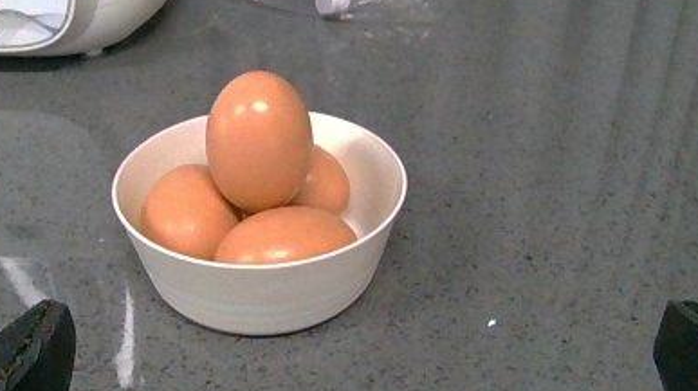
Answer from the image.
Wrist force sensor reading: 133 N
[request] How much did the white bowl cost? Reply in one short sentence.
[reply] I can't tell the bowl's price from a photo.
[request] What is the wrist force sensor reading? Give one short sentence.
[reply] The wrist force sensor reads 133 N.
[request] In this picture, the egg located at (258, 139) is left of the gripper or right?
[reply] Left
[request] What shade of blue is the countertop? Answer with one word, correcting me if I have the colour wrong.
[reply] Grey
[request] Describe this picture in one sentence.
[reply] A white bowl of brown eggs sits on a speckled grey surface, with dark gripper fingertips at the lower corners.
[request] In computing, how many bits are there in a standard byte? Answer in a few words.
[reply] Eight bits
